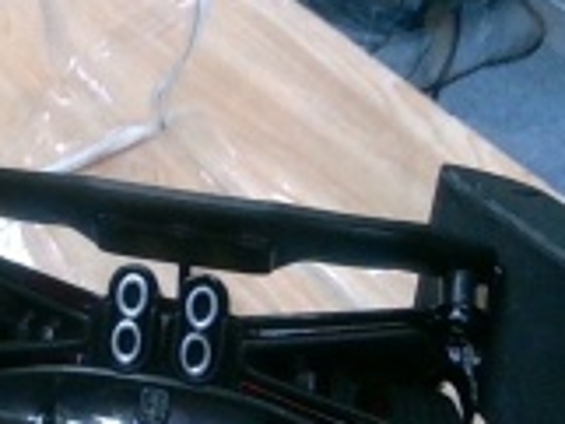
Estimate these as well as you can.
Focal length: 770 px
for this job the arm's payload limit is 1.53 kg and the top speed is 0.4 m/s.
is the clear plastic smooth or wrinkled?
wrinkled
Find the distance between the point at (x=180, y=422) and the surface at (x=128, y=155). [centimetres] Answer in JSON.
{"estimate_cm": 33.3}
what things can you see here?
black parts with white rings, clear plastic, wooden surface, dark cable
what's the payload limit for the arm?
the arm's payload limit is 1.53 kg.
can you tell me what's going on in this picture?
a blurry close-up of a black assembly with a long bar and pairs of white rings, in front of a light wooden surface with crinkled clear plastic on it.
